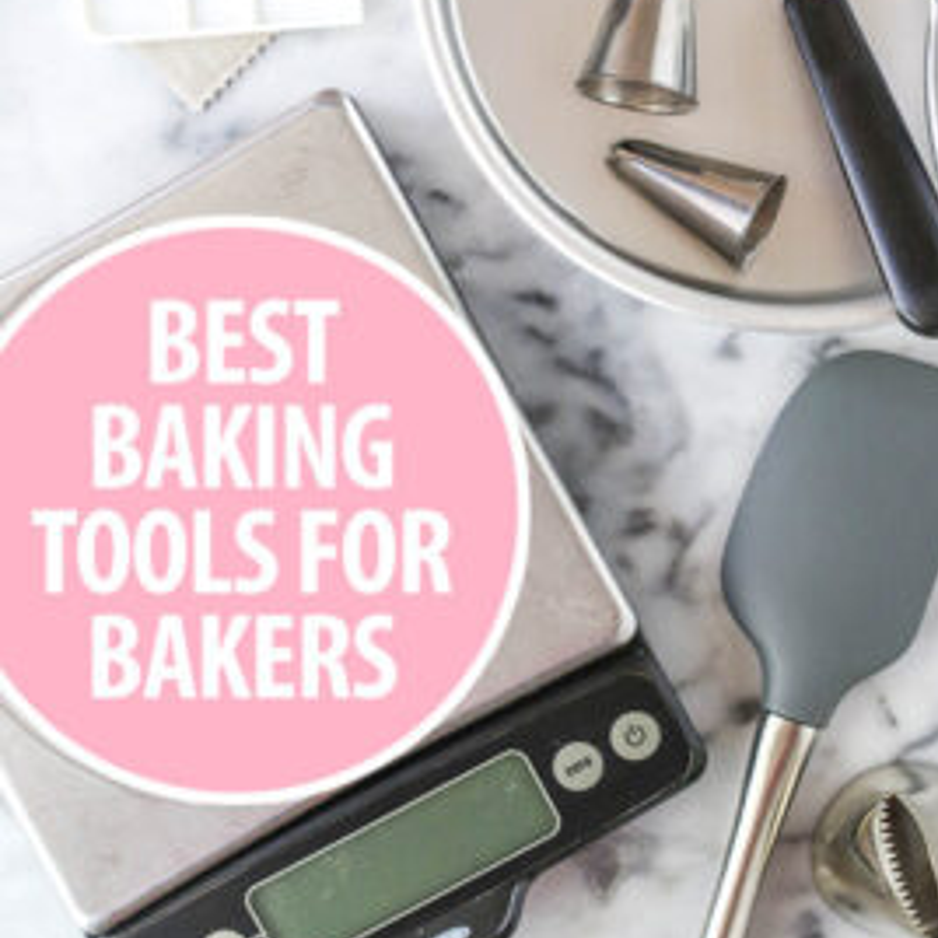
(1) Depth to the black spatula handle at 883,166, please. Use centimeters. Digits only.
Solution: 81.5
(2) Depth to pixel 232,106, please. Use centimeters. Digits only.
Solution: 88.5
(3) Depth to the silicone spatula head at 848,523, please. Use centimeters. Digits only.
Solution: 86.1
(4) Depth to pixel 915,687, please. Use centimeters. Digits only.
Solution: 88.8
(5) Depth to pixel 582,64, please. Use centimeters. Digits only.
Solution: 84.1
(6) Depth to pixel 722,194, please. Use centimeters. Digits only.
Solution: 83.6
